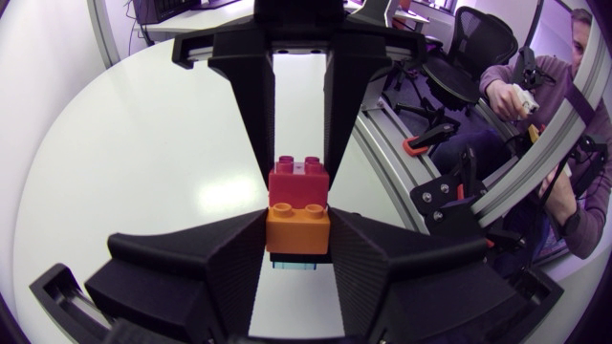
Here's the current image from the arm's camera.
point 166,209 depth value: 254 millimetres
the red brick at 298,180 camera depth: 114 millimetres
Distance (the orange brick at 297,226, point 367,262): 55 millimetres
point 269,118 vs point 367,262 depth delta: 62 millimetres
